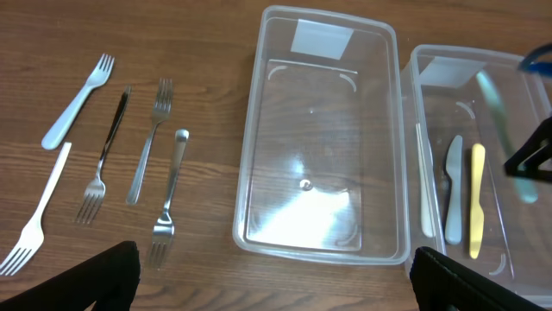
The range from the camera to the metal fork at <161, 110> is forty-one centimetres.
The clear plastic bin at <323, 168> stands ten centimetres high.
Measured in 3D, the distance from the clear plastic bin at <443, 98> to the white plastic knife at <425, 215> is twenty-one centimetres.
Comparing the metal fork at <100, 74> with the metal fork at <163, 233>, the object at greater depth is the metal fork at <100, 74>.
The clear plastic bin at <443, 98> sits forty-eight centimetres from the camera.
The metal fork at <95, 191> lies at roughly thirty-six centimetres from the camera.
